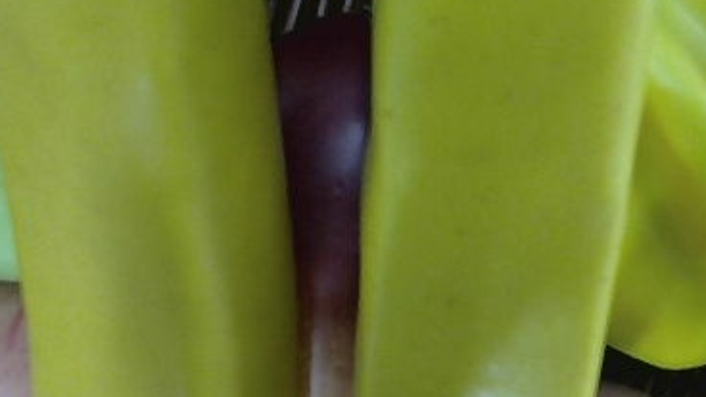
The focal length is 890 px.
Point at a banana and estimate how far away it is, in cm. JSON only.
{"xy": [117, 18], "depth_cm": 10.6}
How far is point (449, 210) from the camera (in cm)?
10.6
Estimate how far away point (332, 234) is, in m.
0.15
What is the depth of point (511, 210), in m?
0.10
